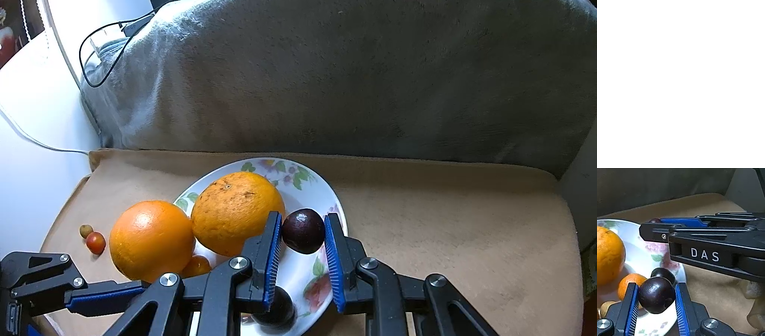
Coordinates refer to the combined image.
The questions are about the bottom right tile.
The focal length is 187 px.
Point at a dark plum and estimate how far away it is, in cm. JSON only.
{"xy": [657, 294], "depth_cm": 11.0}
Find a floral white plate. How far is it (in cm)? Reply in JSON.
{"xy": [643, 251], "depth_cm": 23.6}
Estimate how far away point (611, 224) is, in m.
0.25
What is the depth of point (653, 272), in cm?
18.8
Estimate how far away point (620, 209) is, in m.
0.29
